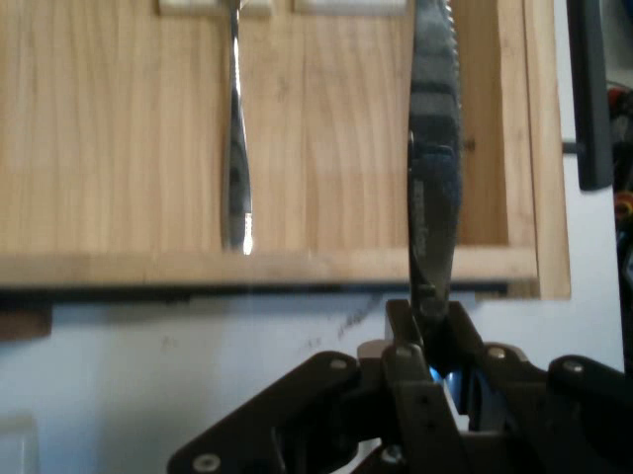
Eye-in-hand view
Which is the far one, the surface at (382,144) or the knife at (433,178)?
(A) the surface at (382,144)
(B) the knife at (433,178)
A
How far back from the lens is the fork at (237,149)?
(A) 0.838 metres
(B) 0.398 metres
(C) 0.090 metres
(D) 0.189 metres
B
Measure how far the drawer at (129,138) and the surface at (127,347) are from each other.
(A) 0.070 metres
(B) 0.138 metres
B
